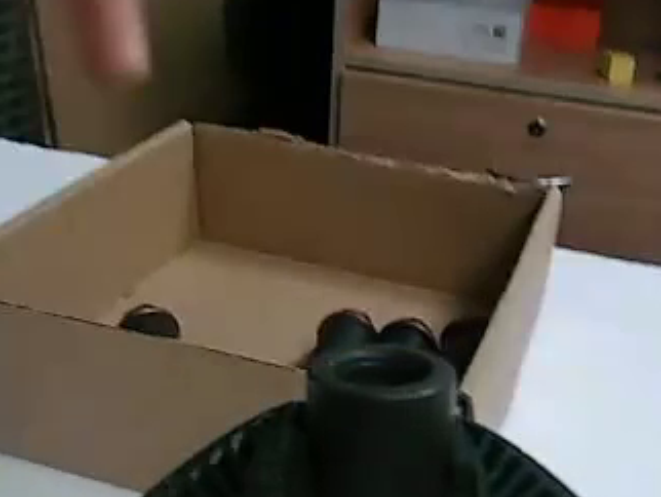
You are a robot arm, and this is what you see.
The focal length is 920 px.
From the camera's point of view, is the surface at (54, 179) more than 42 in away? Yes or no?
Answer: no
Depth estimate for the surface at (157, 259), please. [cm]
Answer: 37.0 cm
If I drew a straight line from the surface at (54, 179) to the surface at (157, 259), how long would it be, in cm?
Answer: 11.4 cm
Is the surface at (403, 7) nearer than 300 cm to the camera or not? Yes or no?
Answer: yes
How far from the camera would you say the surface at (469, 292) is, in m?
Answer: 0.364 m
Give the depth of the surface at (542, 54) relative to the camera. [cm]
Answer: 125.7 cm
